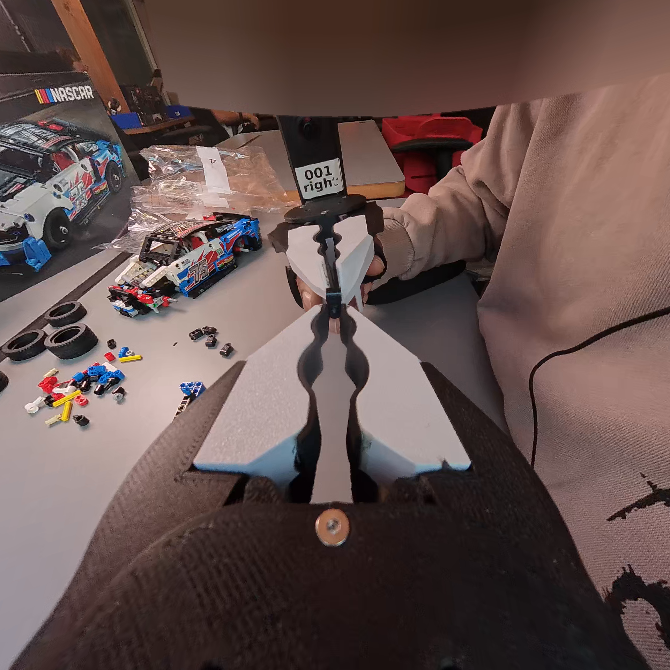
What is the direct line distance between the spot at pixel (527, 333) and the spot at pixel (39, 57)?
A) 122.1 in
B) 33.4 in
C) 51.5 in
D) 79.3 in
B
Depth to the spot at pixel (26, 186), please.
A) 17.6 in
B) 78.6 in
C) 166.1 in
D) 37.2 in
A
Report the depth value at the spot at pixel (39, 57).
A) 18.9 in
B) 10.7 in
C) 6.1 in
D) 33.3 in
A
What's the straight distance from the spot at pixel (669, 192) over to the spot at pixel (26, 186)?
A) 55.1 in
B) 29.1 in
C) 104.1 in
B
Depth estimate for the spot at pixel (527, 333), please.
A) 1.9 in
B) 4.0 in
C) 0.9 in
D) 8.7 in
D
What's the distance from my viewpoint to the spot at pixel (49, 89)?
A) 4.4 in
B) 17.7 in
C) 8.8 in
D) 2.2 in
B
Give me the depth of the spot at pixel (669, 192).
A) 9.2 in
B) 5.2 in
B
